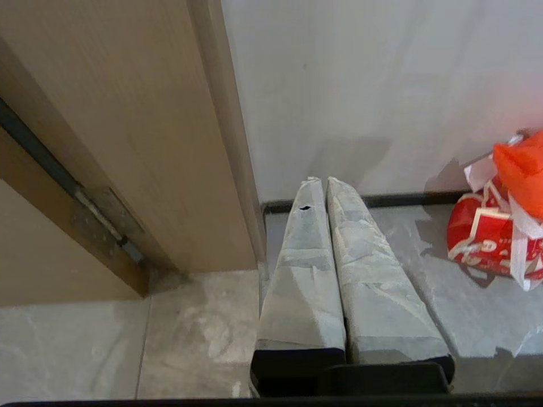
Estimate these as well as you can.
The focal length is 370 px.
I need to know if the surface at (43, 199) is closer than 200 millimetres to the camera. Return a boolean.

false

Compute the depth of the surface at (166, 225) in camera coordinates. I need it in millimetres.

660 millimetres

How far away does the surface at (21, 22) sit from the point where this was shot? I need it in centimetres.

34.4 centimetres

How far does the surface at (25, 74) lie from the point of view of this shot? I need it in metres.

0.402 metres

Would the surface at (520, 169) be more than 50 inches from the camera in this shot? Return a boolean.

false

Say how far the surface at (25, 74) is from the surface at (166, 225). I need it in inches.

12.6 inches

